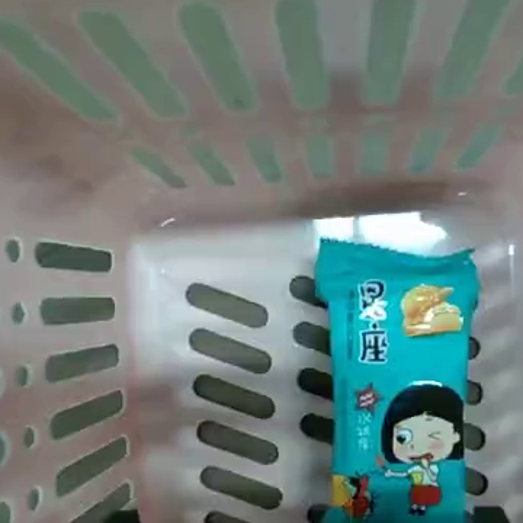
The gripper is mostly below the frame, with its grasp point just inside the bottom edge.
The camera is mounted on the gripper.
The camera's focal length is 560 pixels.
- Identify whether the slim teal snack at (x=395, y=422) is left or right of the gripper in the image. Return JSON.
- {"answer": "right"}
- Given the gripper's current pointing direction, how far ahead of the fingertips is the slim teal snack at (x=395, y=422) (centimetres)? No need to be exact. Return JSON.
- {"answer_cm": 3}
